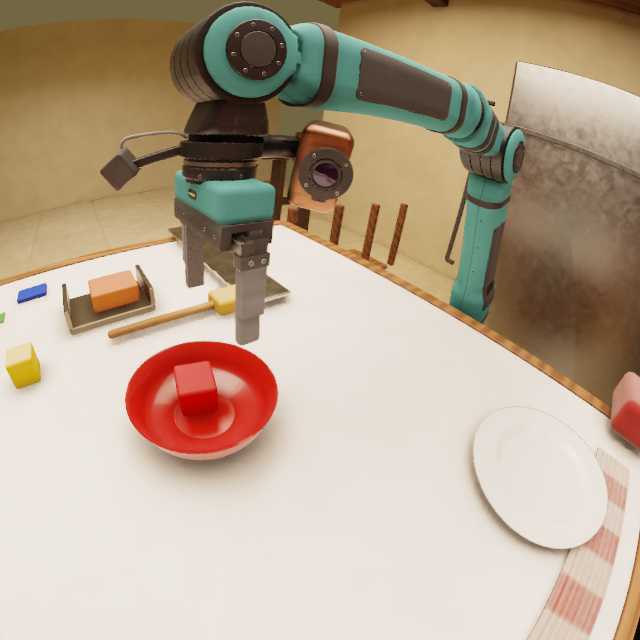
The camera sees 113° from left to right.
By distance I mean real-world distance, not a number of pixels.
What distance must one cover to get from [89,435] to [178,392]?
0.479ft

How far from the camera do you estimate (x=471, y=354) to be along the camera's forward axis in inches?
23.83

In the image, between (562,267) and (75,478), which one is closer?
(75,478)

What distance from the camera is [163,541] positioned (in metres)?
0.247

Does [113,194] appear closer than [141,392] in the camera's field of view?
No

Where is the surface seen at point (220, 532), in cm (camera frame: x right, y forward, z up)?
(-10.1, 27.1, -21.6)

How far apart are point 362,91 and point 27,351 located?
1.832 ft

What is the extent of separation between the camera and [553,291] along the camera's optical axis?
4.655 ft

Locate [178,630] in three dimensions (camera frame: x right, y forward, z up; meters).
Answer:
(-0.125, 0.174, -0.275)

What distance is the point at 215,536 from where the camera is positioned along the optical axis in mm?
266

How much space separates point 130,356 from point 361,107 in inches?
18.85

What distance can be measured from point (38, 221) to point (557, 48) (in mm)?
6382

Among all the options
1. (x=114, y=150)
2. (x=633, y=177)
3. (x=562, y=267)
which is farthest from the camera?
(x=114, y=150)

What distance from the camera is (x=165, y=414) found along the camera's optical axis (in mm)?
373

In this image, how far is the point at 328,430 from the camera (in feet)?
1.348

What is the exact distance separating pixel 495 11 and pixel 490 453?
11.842ft

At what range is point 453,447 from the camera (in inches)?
15.94

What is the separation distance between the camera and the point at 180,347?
1.399 feet

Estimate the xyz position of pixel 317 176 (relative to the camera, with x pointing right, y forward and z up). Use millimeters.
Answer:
(-2, 221, 105)

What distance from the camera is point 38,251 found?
98.19 inches

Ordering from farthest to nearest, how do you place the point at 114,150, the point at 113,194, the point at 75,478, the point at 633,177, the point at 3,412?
the point at 113,194 > the point at 114,150 > the point at 633,177 > the point at 3,412 > the point at 75,478

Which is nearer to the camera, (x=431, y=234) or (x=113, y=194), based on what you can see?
(x=431, y=234)

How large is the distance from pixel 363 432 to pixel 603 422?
52.2cm
